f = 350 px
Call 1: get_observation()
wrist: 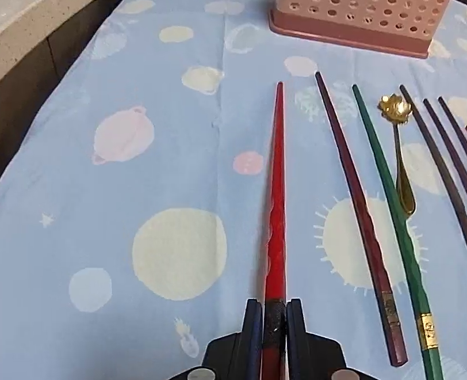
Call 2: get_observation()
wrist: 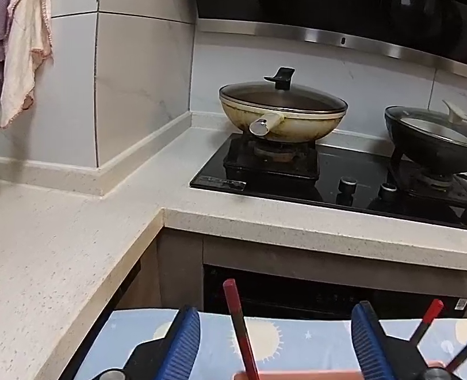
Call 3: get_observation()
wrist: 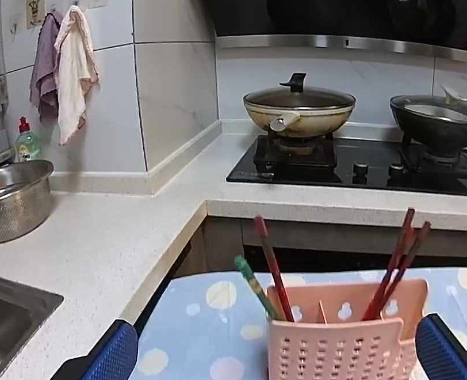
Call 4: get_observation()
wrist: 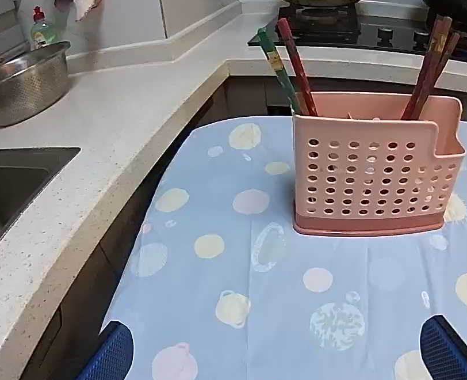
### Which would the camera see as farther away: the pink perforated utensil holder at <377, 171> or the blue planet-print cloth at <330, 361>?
the pink perforated utensil holder

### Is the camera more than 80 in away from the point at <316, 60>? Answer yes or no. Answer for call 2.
no

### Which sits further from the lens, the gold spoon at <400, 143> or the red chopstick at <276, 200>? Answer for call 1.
the gold spoon

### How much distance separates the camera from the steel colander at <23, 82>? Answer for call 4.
24.4 in

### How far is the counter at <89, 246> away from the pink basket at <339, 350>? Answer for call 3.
19.5 in

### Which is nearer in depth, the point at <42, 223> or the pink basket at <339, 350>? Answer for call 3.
the pink basket at <339, 350>

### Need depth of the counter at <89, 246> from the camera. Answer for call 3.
24.8 in

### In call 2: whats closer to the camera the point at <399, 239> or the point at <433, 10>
the point at <399, 239>

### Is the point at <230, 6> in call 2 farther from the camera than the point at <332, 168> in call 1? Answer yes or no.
yes

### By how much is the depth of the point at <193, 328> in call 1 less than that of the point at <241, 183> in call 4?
12.5 in

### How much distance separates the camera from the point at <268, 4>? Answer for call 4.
45.9 in

